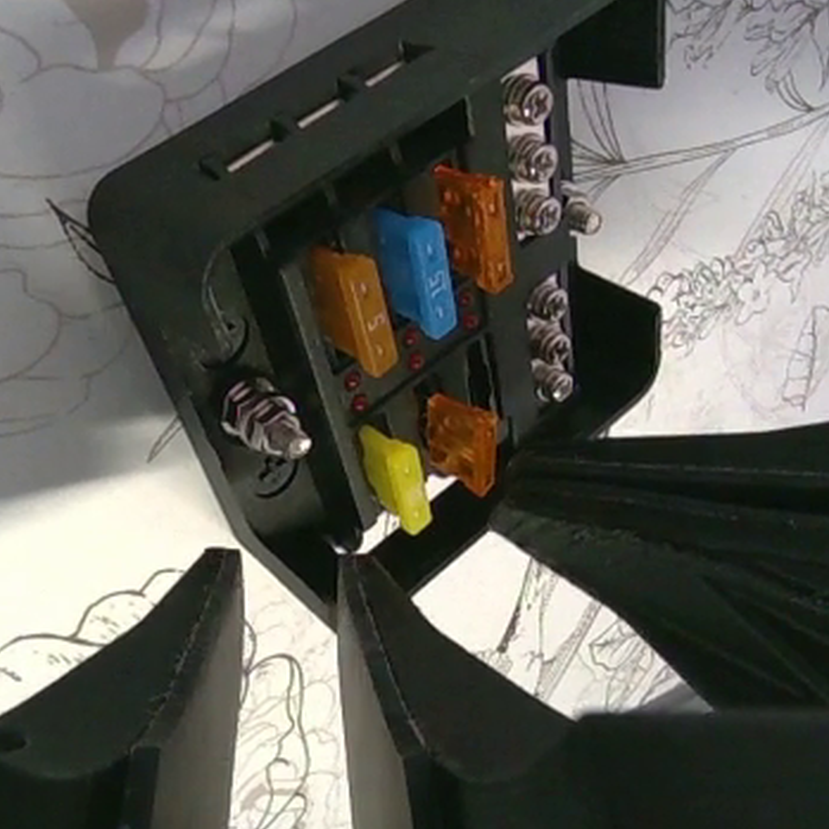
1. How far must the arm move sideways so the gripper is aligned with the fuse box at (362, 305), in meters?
0.015 meters to the right
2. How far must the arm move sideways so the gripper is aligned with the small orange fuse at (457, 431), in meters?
0.034 meters to the right
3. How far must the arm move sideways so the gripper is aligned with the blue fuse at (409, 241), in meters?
0.022 meters to the right
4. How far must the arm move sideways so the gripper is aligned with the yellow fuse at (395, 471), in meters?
0.022 meters to the right
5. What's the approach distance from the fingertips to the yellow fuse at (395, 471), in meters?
0.013 meters
